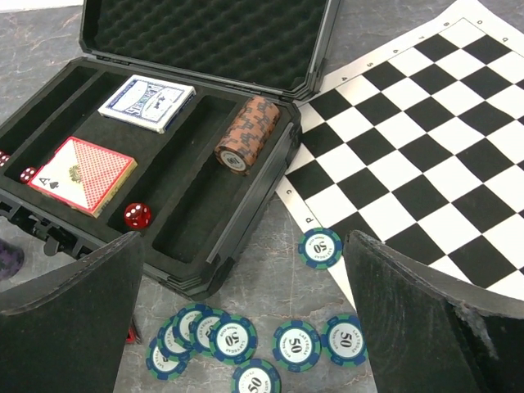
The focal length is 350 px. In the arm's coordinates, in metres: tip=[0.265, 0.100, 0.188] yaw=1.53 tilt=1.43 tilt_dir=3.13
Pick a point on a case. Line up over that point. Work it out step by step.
Case: at (242, 48)
Going straight down, the gripper lands at: (288, 322)
Offset right in the image: about -0.028 m
Offset up in the image: about 0.280 m
Image right, in the arm's axes = (cos(yaw), sin(yaw)) = (cos(1.53), sin(1.53)) = (0.041, 0.999)
Image up, in the arm's axes = (-sin(yaw), cos(yaw)) = (-0.999, 0.041)
Move = offset right * image right + offset up * image up = -0.028 * (0.041, 0.999) + 0.280 * (-0.999, 0.041) = (-0.281, -0.016) m
Target = tip + move = (0.265, 0.100) + (-0.281, -0.016) = (-0.016, 0.084) m
Length of the move = sqrt((-0.281)^2 + (-0.016)^2) = 0.281 m
Lined up before moving (within 0.02 m)? 0.281 >= 0.02, so no
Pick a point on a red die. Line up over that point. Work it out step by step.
Red die: at (137, 213)
Going straight down, the gripper lands at: (288, 322)
Offset right in the image: about -0.126 m
Offset up in the image: about 0.088 m
Image right, in the arm's axes = (cos(yaw), sin(yaw)) = (cos(1.53), sin(1.53)) = (0.041, 0.999)
Image up, in the arm's axes = (-sin(yaw), cos(yaw)) = (-0.999, 0.041)
Move = offset right * image right + offset up * image up = -0.126 * (0.041, 0.999) + 0.088 * (-0.999, 0.041) = (-0.093, -0.122) m
Target = tip + move = (0.265, 0.100) + (-0.093, -0.122) = (0.172, -0.022) m
Length of the move = sqrt((-0.093)^2 + (-0.122)^2) = 0.153 m
Lined up before moving (within 0.02 m)? 0.153 >= 0.02, so no
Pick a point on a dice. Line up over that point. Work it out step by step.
Dice: at (28, 173)
Going straight down, the gripper lands at: (288, 322)
Offset right in the image: about -0.261 m
Offset up in the image: about 0.149 m
Image right, in the arm's axes = (cos(yaw), sin(yaw)) = (cos(1.53), sin(1.53)) = (0.041, 0.999)
Image up, in the arm's axes = (-sin(yaw), cos(yaw)) = (-0.999, 0.041)
Move = offset right * image right + offset up * image up = -0.261 * (0.041, 0.999) + 0.149 * (-0.999, 0.041) = (-0.160, -0.255) m
Target = tip + move = (0.265, 0.100) + (-0.160, -0.255) = (0.105, -0.155) m
Length of the move = sqrt((-0.160)^2 + (-0.255)^2) = 0.301 m
Lined up before moving (within 0.02 m)? 0.301 >= 0.02, so no
